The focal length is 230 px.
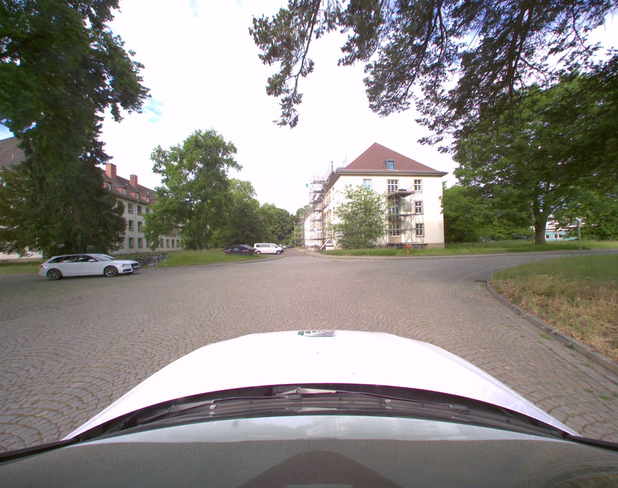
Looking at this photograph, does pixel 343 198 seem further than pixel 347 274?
Yes

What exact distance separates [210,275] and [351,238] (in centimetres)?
1891

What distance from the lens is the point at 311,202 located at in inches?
1966

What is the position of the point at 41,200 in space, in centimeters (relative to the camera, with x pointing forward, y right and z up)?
(2322, -2729, 421)

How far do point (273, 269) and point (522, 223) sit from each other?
2844cm

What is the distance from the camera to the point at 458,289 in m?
7.36

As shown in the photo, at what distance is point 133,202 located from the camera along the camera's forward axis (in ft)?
158

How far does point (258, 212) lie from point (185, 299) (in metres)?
60.0

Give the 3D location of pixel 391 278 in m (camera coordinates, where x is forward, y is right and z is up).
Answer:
(9.81, 3.32, -1.50)

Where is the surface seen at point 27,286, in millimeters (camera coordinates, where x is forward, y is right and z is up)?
(11268, -13944, -2118)

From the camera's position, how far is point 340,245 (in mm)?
36692

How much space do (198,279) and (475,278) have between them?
12.7m

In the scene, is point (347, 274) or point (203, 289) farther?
point (347, 274)

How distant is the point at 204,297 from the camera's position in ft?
23.1

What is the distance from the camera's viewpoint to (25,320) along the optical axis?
550 cm

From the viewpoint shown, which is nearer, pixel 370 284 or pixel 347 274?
pixel 370 284

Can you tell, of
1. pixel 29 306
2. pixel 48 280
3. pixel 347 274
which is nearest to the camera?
pixel 29 306

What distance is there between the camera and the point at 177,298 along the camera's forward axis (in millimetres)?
7084

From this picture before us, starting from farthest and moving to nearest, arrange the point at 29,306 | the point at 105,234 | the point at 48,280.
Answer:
the point at 105,234 > the point at 48,280 > the point at 29,306

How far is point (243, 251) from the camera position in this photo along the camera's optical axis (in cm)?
2625

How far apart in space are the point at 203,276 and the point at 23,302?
6.00 meters

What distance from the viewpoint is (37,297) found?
844cm

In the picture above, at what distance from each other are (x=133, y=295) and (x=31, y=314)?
231cm
